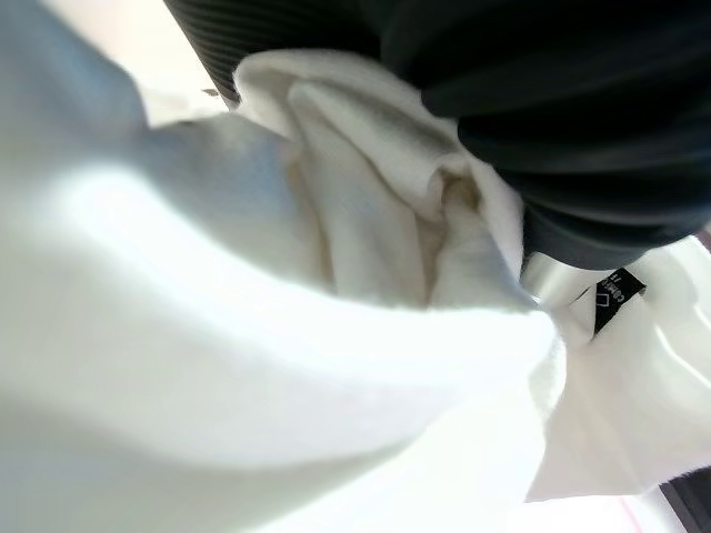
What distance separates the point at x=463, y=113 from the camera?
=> 5.2 cm, roughly.
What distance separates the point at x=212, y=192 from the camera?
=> 8.7 cm, roughly.
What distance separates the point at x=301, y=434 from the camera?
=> 8.6 cm, roughly.
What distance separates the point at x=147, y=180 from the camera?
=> 8.7 cm, roughly.
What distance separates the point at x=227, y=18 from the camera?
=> 7.2 cm, roughly.
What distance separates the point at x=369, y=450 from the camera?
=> 8.9 cm, roughly.
